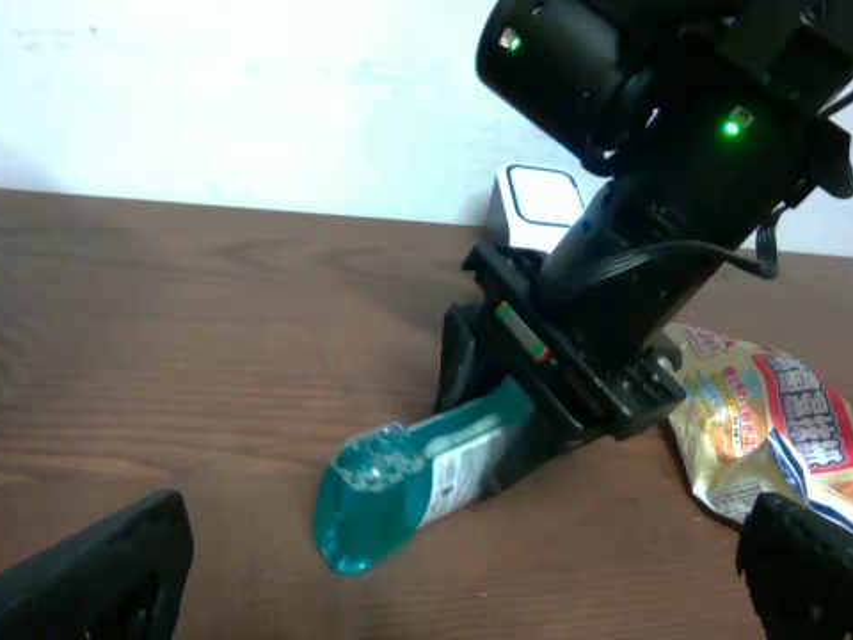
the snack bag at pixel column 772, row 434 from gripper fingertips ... 30.9 cm
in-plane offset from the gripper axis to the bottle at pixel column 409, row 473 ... left: 2.1 cm, then down: 8.7 cm
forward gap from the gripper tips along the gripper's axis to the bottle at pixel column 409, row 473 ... 11.4 cm
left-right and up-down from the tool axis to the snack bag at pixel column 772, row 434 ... right: 18.4 cm, then down: 13.8 cm
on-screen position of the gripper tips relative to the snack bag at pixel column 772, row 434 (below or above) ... below
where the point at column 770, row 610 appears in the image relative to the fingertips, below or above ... below
